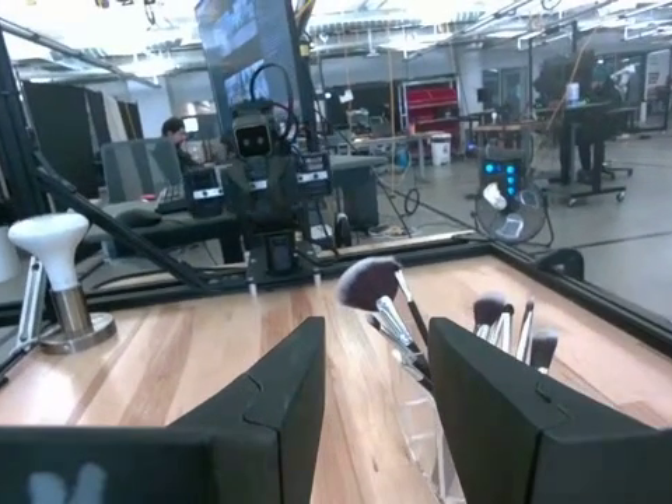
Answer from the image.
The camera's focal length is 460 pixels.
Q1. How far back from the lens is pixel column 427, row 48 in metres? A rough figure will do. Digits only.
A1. 4.3

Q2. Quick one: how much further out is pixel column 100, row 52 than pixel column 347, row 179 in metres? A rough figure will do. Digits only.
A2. 2.9

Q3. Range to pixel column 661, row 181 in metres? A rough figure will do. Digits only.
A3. 4.7

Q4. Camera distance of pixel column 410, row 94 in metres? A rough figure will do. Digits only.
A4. 4.4

